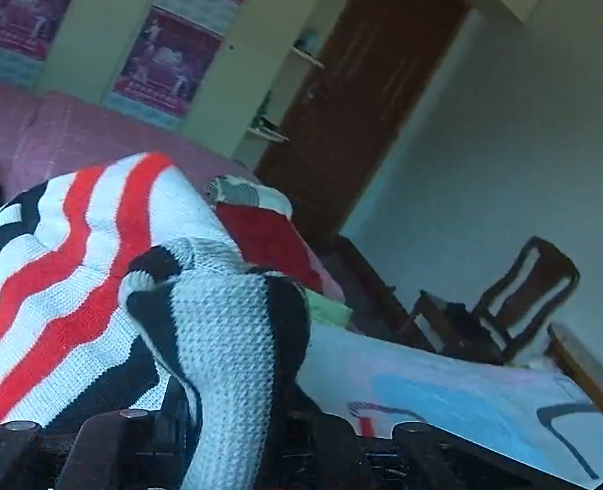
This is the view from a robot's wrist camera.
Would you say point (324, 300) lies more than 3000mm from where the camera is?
no
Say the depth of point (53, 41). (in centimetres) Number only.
202.9
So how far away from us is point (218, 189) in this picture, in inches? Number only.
58.7
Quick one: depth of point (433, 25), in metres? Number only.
3.179
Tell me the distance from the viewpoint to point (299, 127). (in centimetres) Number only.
320.7
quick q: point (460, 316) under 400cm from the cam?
yes
